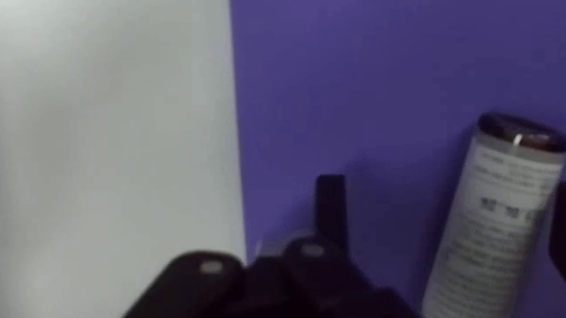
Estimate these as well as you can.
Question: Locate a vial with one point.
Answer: 493,246

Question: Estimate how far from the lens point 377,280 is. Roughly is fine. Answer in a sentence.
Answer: That's 19 cm.

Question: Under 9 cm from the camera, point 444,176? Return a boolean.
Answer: false

